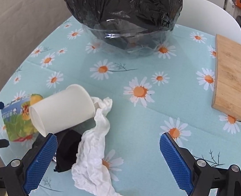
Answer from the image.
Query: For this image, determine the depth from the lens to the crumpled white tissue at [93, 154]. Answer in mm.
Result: Roughly 193 mm from the viewpoint.
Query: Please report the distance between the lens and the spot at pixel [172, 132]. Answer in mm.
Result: It's roughly 221 mm from the lens.
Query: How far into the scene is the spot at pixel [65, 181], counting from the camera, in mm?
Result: Roughly 199 mm from the viewpoint.
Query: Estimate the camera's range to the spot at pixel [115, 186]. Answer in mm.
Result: 190 mm, roughly.
